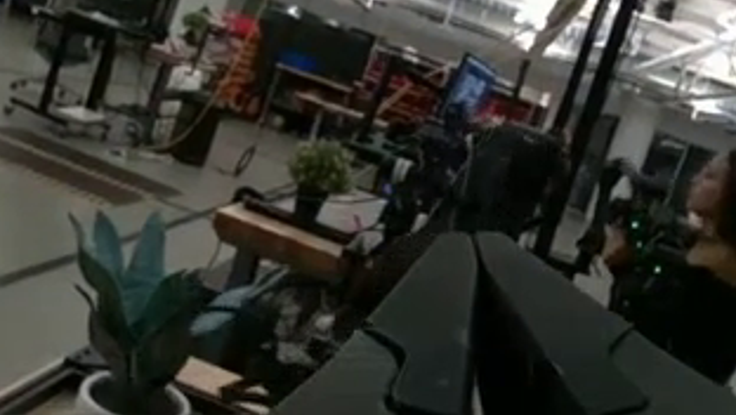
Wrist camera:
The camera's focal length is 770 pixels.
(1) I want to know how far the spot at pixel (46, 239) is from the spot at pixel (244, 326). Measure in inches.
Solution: 76.2
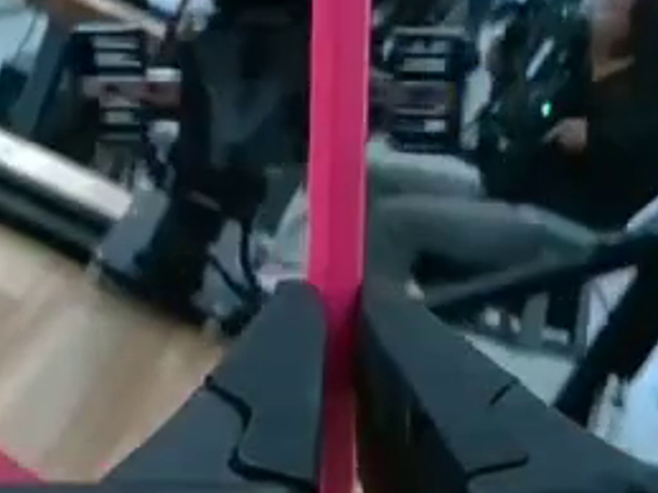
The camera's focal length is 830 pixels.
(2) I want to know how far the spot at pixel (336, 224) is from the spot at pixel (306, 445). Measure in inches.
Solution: 1.6
